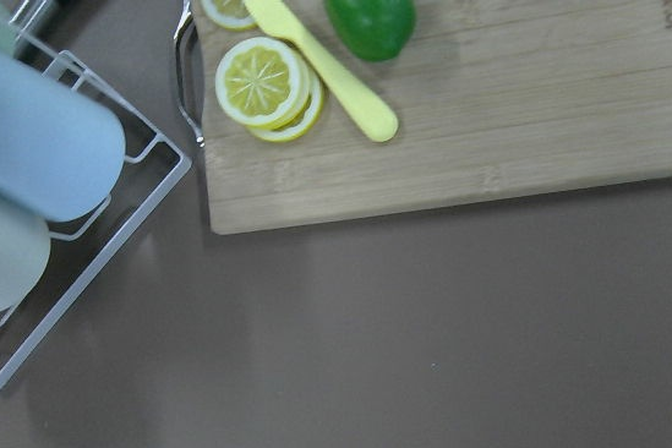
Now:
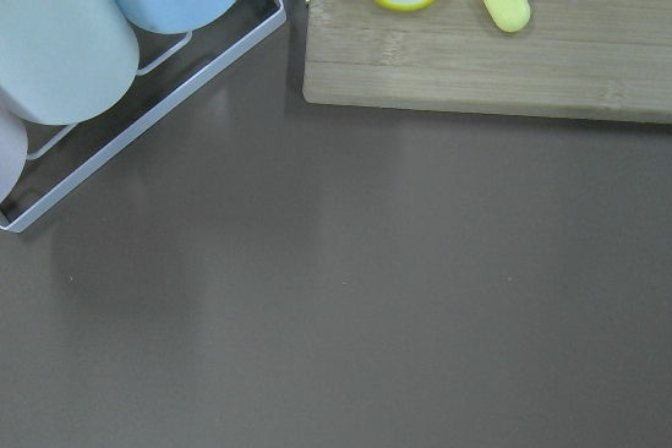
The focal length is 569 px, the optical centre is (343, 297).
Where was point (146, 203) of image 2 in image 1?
[98, 348]
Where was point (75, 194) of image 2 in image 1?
[39, 349]
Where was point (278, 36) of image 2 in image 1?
[188, 178]
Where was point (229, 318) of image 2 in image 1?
[182, 441]
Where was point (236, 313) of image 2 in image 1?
[188, 435]
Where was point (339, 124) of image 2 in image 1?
[252, 248]
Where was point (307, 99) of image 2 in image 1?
[219, 233]
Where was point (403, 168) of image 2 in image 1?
[314, 278]
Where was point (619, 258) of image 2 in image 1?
[531, 330]
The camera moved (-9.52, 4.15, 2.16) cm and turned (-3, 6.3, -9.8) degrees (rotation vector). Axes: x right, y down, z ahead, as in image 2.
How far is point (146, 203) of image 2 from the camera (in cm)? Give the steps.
In image 1: (98, 348)
Lens distortion: small
Corrected for the turn = (98, 348) rotated by (3, -6.3, 9.8) degrees = (18, 270)
Parallax in x = 18 - 146 = -128 px
Pixels from centre = 18 - 343 = -325 px
Depth = (focal length · move right - pixels from centre · move ahead) / parallax = (569 · (-9.52) - (-325) · 2.16) / (-128) = (-5416.88 - (-702)) / (-128) = -4714.88 / (-128) = 36.8 cm
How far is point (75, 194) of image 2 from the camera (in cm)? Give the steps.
In image 1: (39, 349)
Lens distortion: small
Corrected for the turn = (39, 349) rotated by (3, -6.3, 9.8) degrees = (-48, 260)
Parallax in x = -48 - 75 = -123 px
Pixels from centre = -48 - 343 = -391 px
Depth = (focal length · move right - pixels from centre · move ahead) / parallax = (569 · (-9.52) - (-391) · 2.16) / (-123) = (-5416.88 - (-844.56)) / (-123) = -4572.32 / (-123) = 37.2 cm
